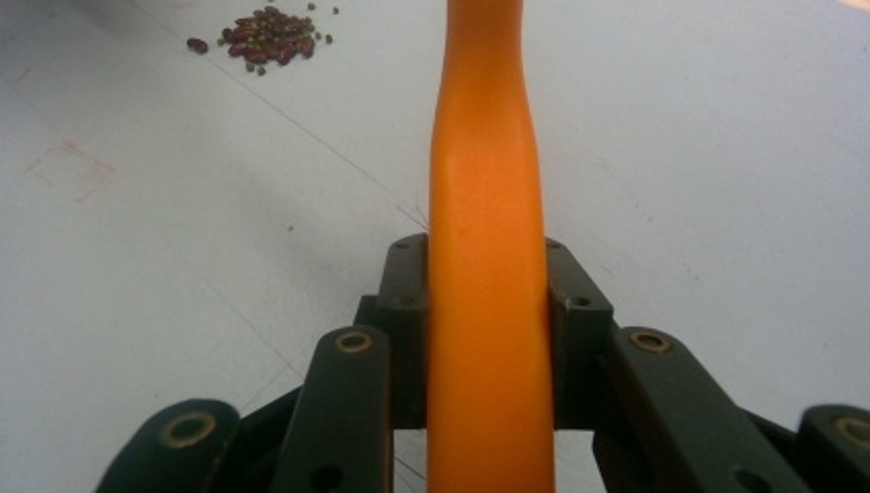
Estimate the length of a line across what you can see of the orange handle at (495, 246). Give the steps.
Real size ≈ 2.2 cm
Edges: (429, 246), (542, 246)
Size in pixels = 542 − 429 = 113 px
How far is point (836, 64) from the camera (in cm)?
26.5
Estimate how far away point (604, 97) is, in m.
0.26
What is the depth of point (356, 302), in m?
0.20
